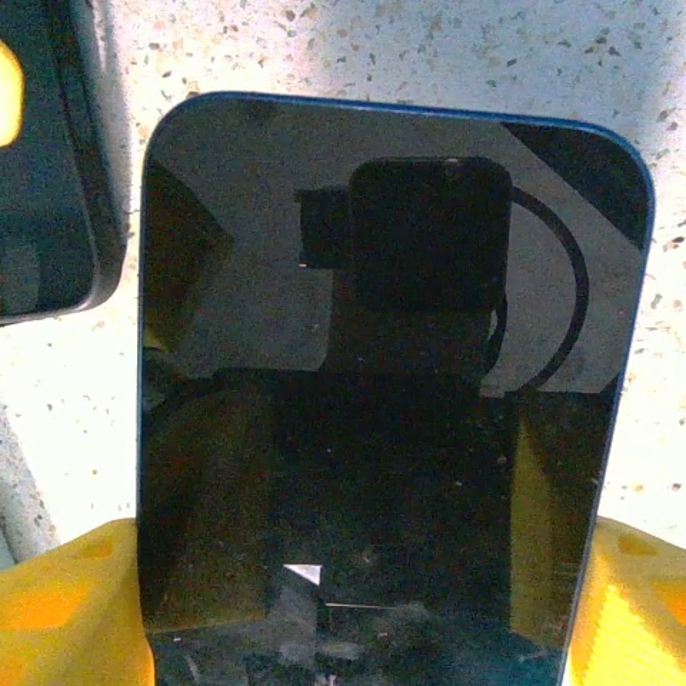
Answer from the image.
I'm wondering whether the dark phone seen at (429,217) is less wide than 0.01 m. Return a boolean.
False
